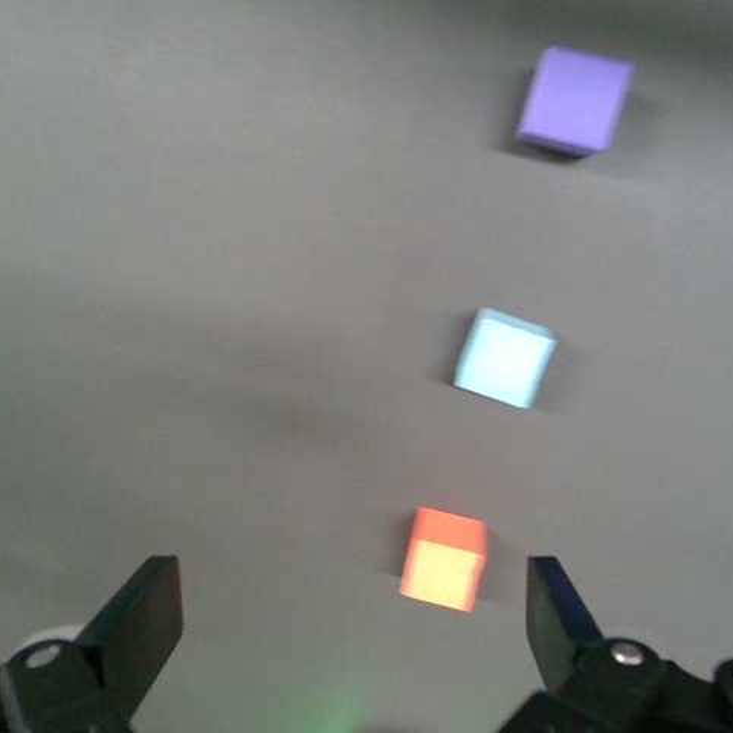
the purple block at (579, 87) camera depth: 44 cm
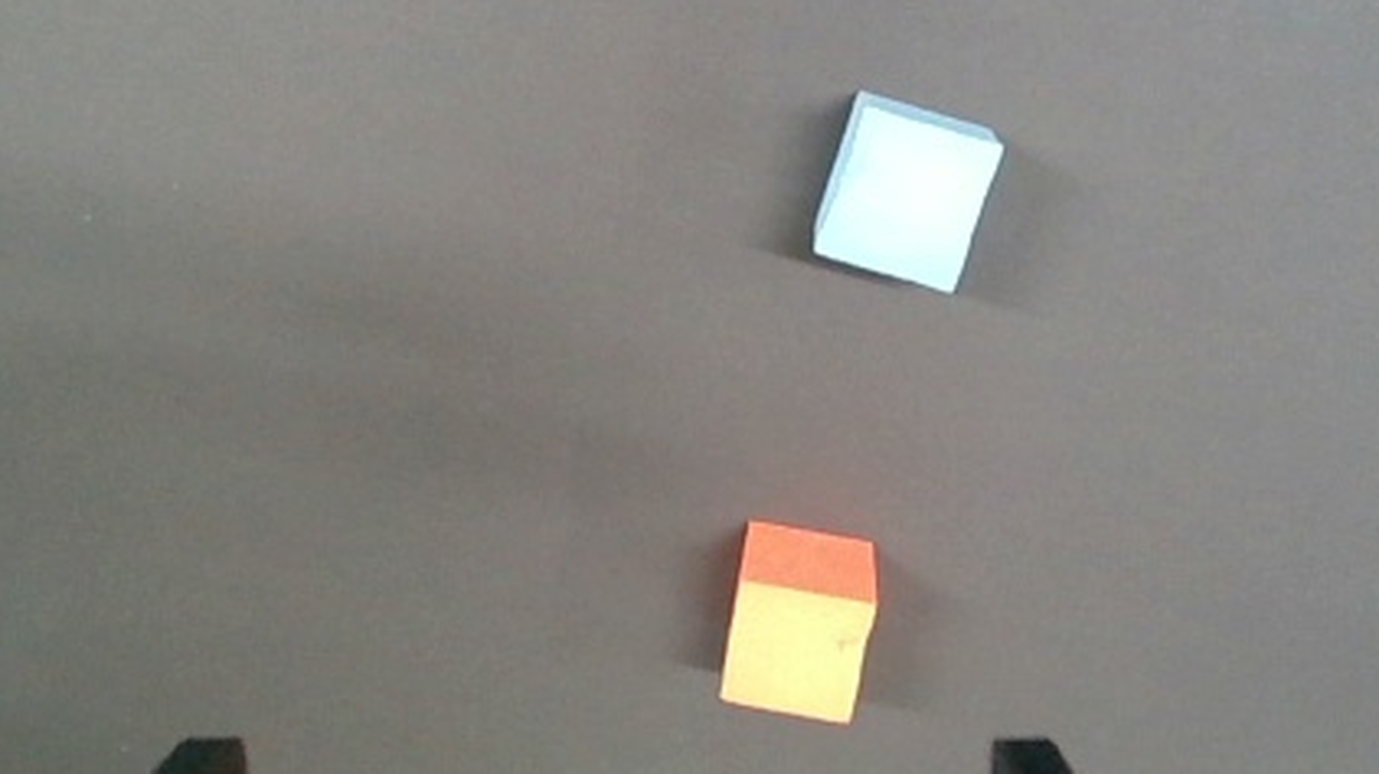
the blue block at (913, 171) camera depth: 51 cm
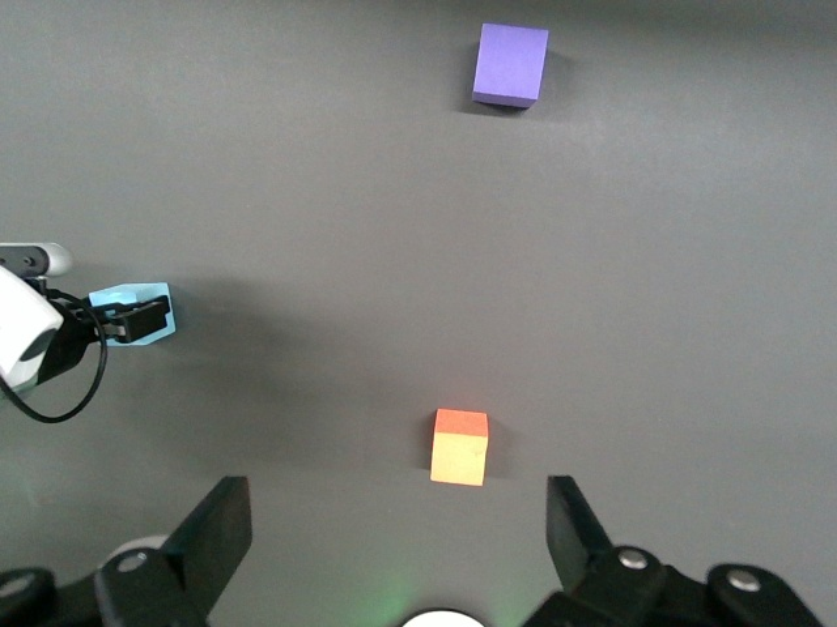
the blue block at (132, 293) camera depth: 56 cm
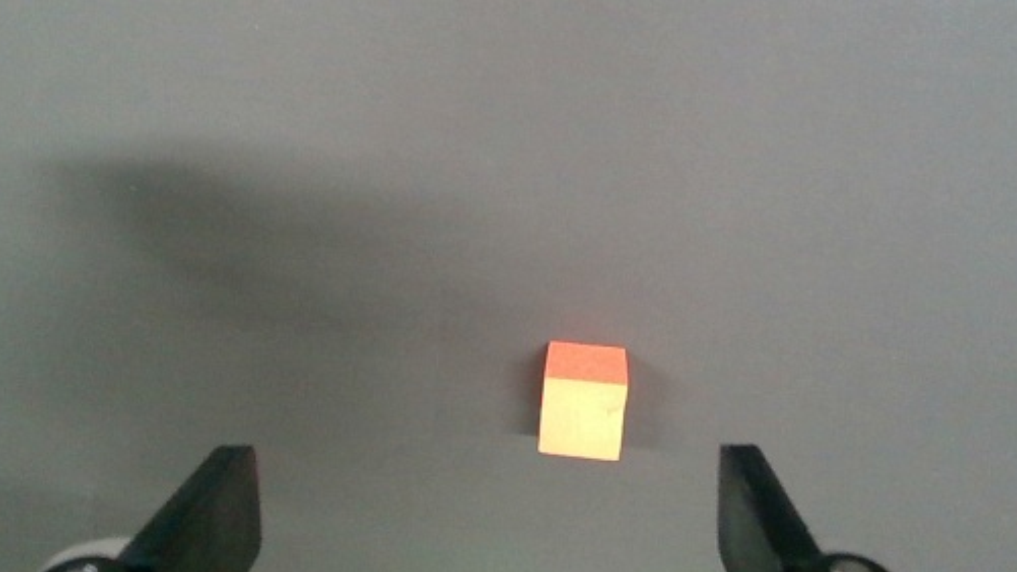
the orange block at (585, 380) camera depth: 57 cm
